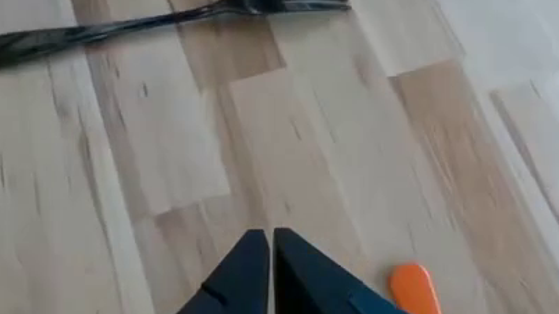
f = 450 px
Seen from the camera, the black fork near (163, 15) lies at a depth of 214 mm.
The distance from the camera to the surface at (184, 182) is 189 mm.
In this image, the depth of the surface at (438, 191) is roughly 208 mm.
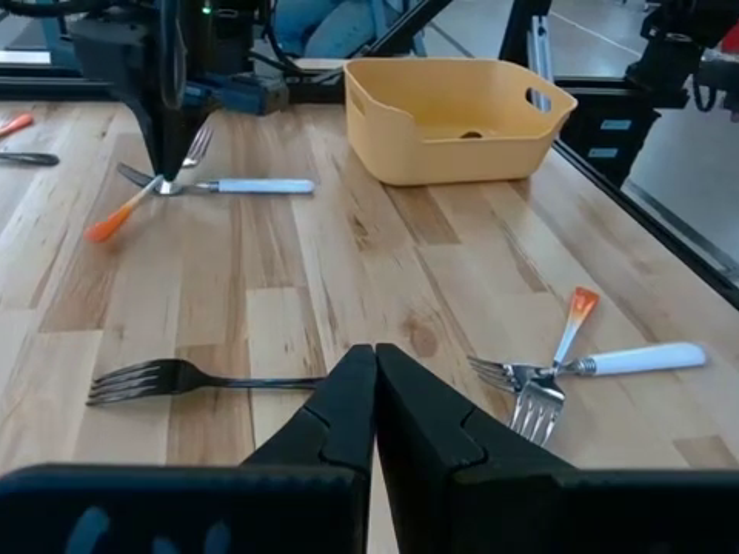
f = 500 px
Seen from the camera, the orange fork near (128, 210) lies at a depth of 385 mm.
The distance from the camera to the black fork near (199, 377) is 269 mm.
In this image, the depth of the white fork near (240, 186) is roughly 436 mm.
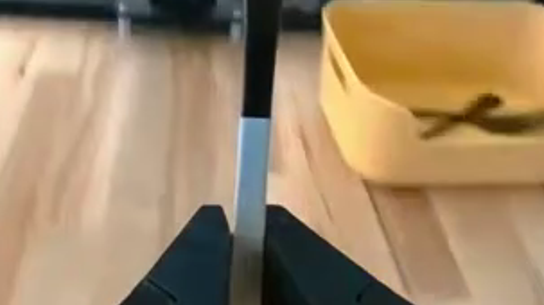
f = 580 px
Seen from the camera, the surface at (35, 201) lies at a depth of 363 mm.
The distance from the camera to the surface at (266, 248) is 89 mm.
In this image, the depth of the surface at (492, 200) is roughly 430 mm.
